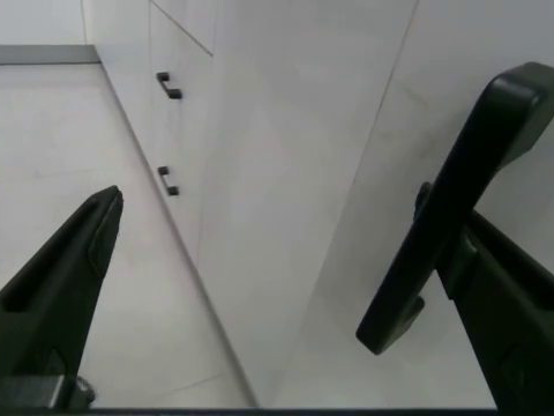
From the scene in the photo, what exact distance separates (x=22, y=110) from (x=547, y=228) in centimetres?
158.7

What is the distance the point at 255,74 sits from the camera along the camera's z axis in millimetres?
406

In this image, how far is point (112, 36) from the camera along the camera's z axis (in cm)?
124.6

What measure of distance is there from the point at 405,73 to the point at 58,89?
5.268 ft

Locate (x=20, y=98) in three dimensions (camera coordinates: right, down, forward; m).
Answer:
(-0.998, -0.424, 1.372)

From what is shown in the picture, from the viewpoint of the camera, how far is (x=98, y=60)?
5.478ft

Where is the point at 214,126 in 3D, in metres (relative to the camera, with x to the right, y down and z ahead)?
(-0.094, -0.119, 0.550)

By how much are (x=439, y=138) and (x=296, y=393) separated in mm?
331

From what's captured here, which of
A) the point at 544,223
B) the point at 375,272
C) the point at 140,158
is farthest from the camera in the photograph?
the point at 140,158

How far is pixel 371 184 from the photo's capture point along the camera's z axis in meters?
0.270

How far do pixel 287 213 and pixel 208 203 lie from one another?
0.273m

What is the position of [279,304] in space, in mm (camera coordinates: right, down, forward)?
(2, 110, 432)

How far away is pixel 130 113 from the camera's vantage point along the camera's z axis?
1171 millimetres

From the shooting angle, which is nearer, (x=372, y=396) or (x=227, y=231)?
(x=372, y=396)

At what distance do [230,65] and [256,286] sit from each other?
280 millimetres

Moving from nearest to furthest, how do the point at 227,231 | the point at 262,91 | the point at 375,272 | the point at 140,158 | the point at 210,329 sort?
the point at 375,272 < the point at 262,91 < the point at 227,231 < the point at 210,329 < the point at 140,158

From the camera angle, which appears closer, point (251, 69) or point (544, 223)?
point (544, 223)

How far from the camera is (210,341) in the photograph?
0.747m

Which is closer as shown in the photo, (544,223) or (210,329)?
(544,223)

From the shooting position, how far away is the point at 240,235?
51.1 centimetres

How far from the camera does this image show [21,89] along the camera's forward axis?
1433 mm

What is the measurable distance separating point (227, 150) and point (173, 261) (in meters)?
0.466

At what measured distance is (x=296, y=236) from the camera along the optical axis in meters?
0.374
